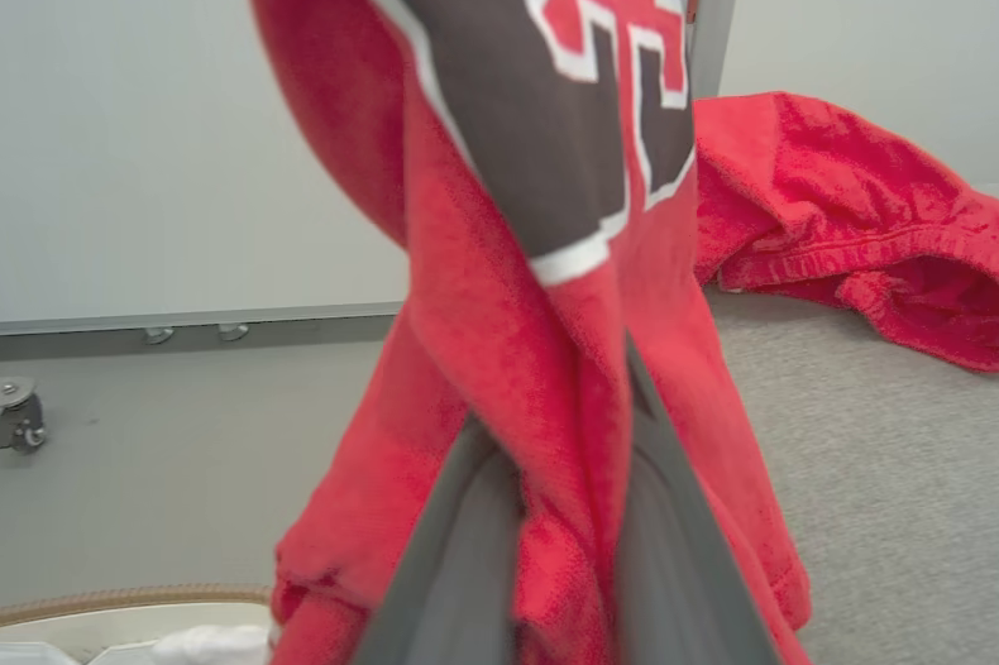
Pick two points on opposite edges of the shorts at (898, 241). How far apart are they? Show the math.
Actual size ≈ 8.9 cm
Endpoints: (872, 325), (927, 153)
Size in pixels = √((927 - 872)² + (325 - 153)²) = 181 px
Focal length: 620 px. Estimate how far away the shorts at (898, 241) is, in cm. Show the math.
Depth = focal length × actual size / size in pixels = 620 × 8.9 / 181 = 30.5 cm
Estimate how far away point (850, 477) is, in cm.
25.4
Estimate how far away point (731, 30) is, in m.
0.66
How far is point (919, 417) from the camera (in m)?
0.27
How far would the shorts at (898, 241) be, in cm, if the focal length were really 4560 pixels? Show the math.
Depth = focal length × actual size / size in pixels = 4560 × 8.9 / 181 = 224.2 cm
